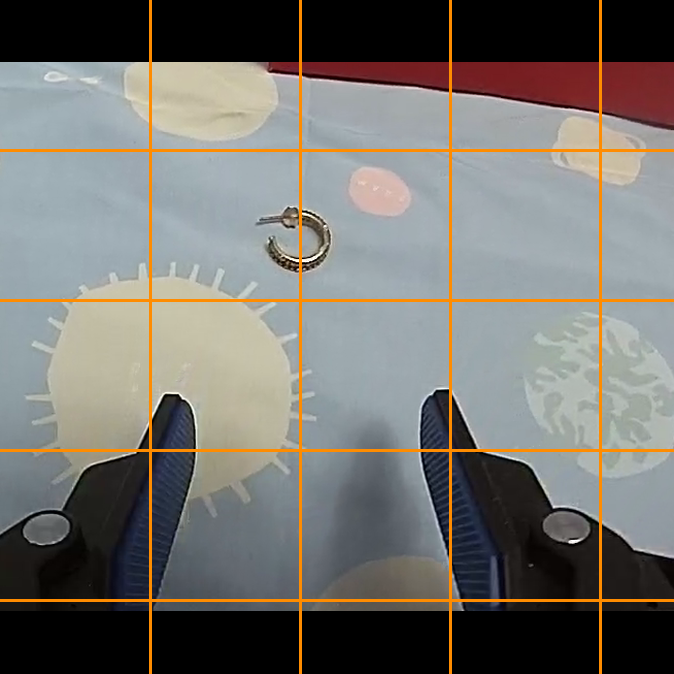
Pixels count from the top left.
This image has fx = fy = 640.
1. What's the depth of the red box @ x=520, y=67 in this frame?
Roughly 20.3 centimetres
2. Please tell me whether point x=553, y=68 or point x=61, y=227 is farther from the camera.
Point x=553, y=68
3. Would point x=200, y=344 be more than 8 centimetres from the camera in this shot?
Yep
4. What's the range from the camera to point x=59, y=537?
Roughly 7.7 centimetres
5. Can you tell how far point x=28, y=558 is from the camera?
Roughly 7.2 centimetres
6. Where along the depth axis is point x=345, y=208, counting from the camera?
Roughly 18.4 centimetres
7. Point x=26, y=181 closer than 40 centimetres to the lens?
Yep
